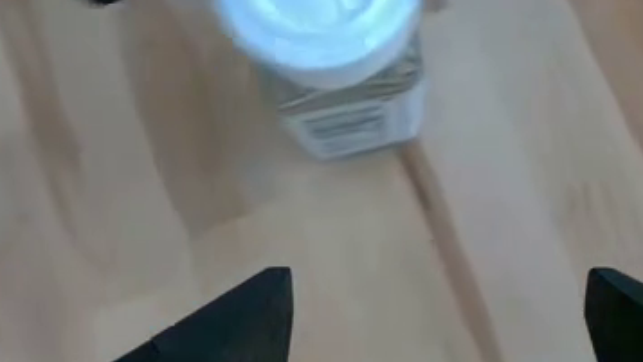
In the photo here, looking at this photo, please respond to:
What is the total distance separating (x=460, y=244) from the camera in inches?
8.57

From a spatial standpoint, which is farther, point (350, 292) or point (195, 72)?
point (195, 72)

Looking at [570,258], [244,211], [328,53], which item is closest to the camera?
[328,53]

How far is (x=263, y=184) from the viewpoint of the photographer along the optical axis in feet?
0.763

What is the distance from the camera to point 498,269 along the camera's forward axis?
21.4 cm

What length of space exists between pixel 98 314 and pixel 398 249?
0.392 ft

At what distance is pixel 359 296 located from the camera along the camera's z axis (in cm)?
22.1

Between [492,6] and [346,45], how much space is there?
13.0 centimetres

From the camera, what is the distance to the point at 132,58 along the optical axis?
0.815 feet

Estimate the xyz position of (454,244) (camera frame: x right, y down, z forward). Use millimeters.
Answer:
(51, 24, 218)

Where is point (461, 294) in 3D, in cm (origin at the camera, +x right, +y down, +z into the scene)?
(5.4, 4.3, 21.5)

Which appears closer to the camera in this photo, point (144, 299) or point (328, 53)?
point (328, 53)

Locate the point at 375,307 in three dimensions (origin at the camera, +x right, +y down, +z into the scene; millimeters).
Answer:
(21, 48, 219)

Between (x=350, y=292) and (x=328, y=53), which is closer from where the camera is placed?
(x=328, y=53)

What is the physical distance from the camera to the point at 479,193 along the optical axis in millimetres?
219

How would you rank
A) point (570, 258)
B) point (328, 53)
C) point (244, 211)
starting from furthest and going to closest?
point (244, 211)
point (570, 258)
point (328, 53)

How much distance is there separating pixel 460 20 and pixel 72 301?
189 mm

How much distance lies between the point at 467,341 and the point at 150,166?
141mm

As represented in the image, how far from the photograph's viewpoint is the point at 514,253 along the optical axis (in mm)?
214

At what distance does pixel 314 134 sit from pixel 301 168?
0.154 ft

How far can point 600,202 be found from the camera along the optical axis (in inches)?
8.33

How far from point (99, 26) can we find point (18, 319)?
0.400 ft

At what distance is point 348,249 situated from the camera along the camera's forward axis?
0.224 metres
